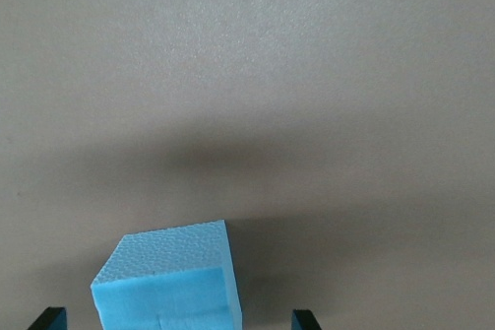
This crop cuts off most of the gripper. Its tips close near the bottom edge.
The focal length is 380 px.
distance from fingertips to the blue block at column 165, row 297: 21mm.
